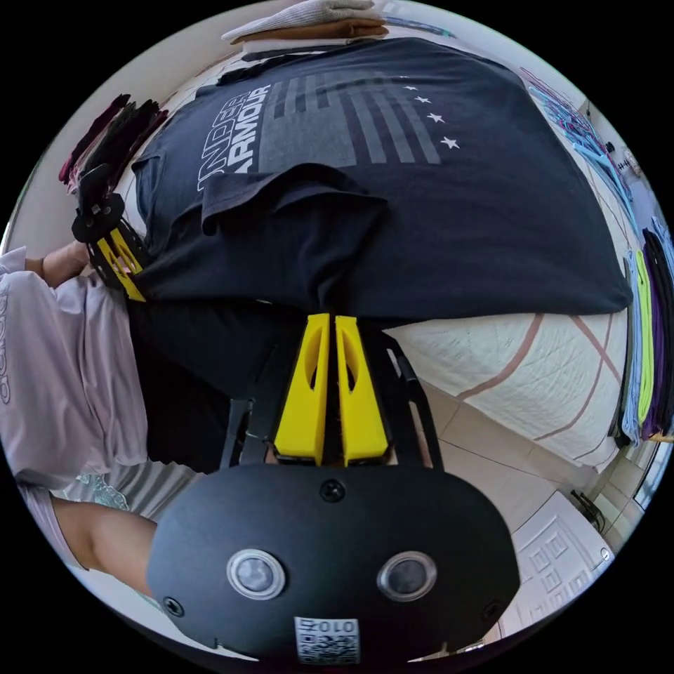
From the camera's viewpoint, the farther of pixel (x=387, y=438) and pixel (x=438, y=402) is pixel (x=438, y=402).
The estimated depth of pixel (x=358, y=447) from the camera is 60 mm.
From the lens, pixel (x=352, y=217) is about 139 mm away.
The estimated distance from pixel (x=494, y=216) to pixel (x=387, y=438) is 202 mm.
Relative to the camera, pixel (x=494, y=216) sits at a depth of 121 mm.
As the crow flies, pixel (x=472, y=309) to pixel (x=430, y=190) is 108 mm.
